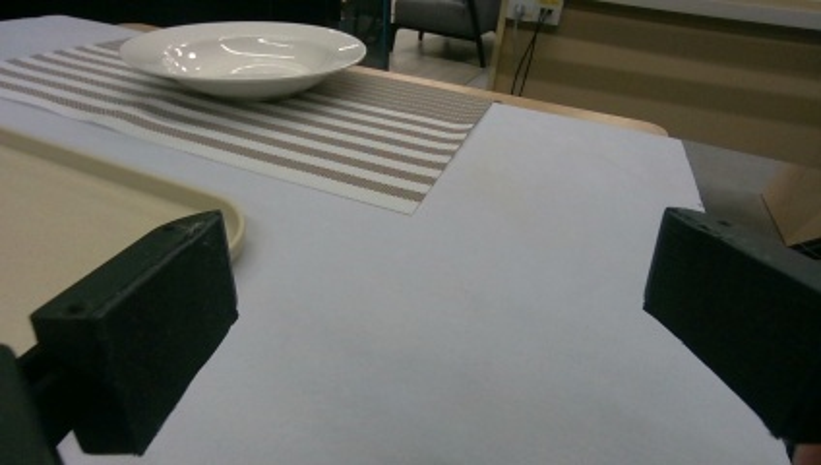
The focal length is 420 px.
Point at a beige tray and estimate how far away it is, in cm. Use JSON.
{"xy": [80, 204], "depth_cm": 22.3}
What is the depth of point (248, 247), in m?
0.213
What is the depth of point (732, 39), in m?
1.167
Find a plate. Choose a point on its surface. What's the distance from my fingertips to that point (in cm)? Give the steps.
Where the fingertips would meet: at (443, 256), depth ≈ 11.2 cm
Plate: at (237, 61), depth ≈ 43.7 cm
Forward = object depth - fingertip depth = 43.7 - 11.2 = 32.5 cm
Right of the fingertips ≈ -18.9 cm
Down from the fingertips ≈ -18.5 cm
Distance = √(forward² + right² + down²) = √(32.5² + (-18.9)² + (-18.5)²) = 41.9 cm
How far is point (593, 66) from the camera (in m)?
1.341
